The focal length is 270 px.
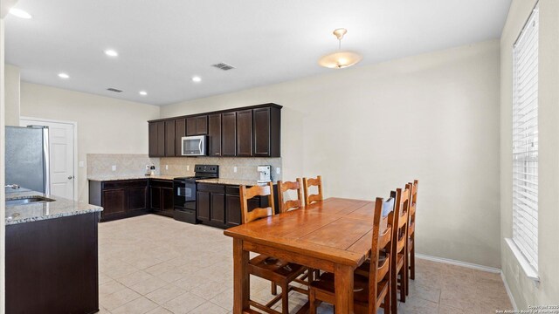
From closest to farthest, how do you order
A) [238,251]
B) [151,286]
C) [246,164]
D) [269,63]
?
[238,251], [151,286], [269,63], [246,164]

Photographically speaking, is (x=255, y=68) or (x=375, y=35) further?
(x=255, y=68)

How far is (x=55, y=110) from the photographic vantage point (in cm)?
510

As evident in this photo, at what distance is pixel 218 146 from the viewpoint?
17.6ft

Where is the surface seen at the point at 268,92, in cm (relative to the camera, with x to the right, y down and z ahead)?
(-20, -118, 496)

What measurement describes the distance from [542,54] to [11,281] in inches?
145

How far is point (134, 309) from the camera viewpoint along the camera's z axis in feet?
7.61

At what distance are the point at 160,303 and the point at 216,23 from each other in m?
2.70

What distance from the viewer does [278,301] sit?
236 cm

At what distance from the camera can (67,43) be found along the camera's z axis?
10.3ft

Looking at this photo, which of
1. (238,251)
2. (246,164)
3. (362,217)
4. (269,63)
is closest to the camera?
(238,251)

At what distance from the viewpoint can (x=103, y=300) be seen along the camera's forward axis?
2.45 m

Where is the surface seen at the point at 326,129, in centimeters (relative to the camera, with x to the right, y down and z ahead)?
(74, -44, 428)

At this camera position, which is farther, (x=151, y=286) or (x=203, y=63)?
(x=203, y=63)

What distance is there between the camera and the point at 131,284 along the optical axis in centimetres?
275

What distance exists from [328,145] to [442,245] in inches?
78.6

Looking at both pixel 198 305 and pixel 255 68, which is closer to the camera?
pixel 198 305

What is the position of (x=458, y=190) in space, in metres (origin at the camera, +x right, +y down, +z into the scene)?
(2.14, 0.40, 3.25)

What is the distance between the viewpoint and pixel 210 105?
19.2 ft

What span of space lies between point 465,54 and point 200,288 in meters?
3.94

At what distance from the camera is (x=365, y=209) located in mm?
2621

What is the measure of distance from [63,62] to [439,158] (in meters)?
5.19

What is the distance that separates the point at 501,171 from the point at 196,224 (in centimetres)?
474
